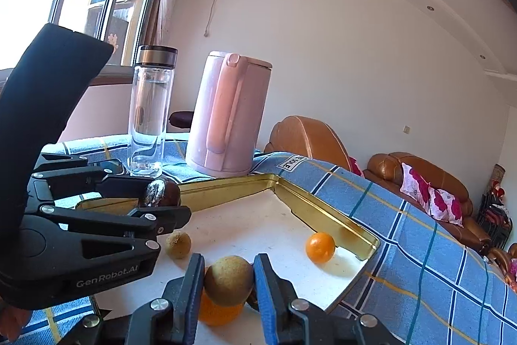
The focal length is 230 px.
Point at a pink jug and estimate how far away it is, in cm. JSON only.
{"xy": [231, 99], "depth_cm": 31.0}
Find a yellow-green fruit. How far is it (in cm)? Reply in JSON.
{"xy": [229, 279], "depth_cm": 11.0}
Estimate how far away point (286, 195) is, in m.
0.342
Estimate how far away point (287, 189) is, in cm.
33.7
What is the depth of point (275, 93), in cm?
218.1
